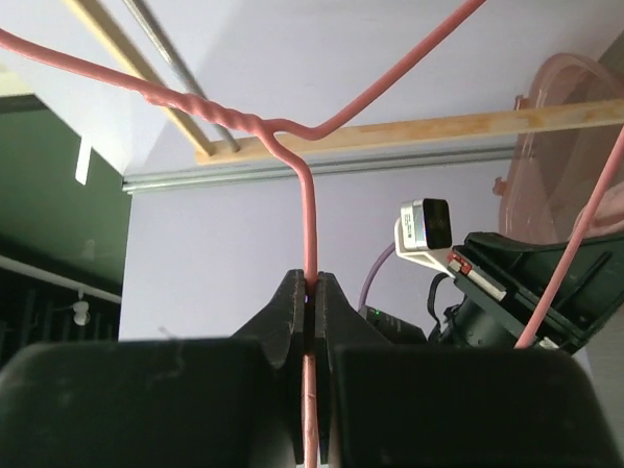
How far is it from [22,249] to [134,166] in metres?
1.915

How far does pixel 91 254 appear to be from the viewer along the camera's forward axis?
2583 millimetres

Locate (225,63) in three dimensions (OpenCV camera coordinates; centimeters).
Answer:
(-13.7, -27.2, 64.8)

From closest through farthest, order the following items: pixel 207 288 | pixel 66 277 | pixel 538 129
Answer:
pixel 538 129 → pixel 207 288 → pixel 66 277

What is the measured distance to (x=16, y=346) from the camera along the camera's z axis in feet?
6.713

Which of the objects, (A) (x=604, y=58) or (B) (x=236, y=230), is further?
(B) (x=236, y=230)

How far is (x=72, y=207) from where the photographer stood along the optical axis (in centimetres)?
210.2

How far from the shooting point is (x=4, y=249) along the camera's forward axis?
220.5 centimetres

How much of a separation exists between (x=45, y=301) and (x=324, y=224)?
206.7 cm

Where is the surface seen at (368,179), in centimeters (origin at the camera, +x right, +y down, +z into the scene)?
(13.0, -12.4, 92.9)

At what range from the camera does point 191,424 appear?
0.031 m

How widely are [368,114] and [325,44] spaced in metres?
0.199

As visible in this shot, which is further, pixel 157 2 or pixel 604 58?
pixel 604 58

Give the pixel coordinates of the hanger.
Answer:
[308,222]

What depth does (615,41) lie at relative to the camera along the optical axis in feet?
2.006

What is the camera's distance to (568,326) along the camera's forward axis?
25.5 centimetres

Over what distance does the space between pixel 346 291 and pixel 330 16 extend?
516 mm

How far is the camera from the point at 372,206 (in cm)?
90.7
